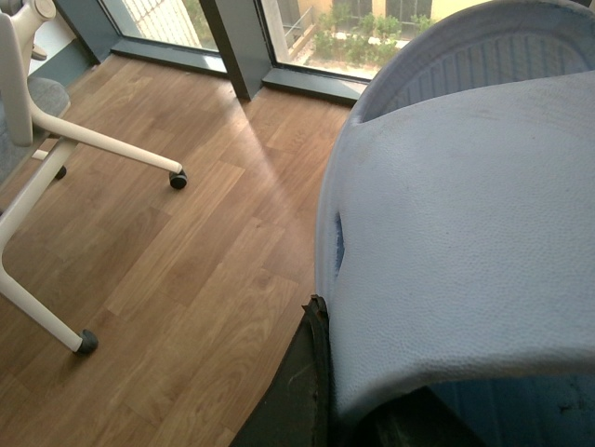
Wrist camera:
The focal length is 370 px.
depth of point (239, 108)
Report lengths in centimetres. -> 122.4 cm.
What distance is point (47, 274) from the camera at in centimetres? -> Depth: 100.7 cm.
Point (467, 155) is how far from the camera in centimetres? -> It's roughly 7.6 cm from the lens.
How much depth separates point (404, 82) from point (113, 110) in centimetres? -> Approximately 125.1 cm.
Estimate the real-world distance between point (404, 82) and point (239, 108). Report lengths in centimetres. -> 116.5 cm
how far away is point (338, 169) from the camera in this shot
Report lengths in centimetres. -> Looks like 10.5 cm.
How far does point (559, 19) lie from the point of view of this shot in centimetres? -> 12.4 cm from the camera.
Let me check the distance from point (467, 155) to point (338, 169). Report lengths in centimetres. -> Somewhere around 3.7 cm.
